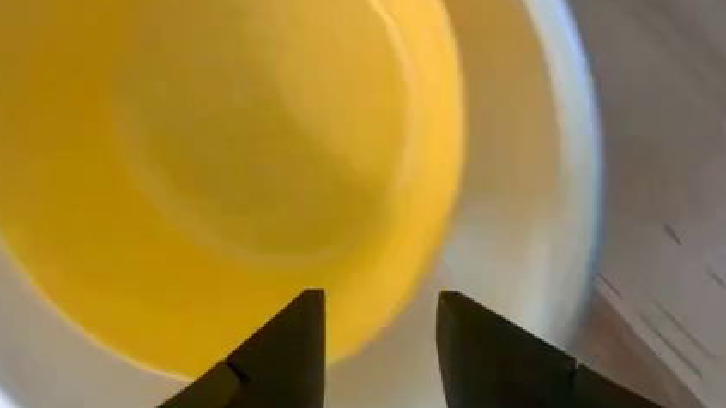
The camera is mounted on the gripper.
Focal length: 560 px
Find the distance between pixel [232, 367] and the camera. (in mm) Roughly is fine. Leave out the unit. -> 72
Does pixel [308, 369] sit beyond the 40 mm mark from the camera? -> Yep
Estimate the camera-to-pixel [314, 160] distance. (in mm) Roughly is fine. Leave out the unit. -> 158
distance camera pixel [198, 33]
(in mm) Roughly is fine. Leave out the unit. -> 155
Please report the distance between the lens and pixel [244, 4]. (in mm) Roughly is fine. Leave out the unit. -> 150
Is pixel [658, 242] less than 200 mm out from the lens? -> Yep
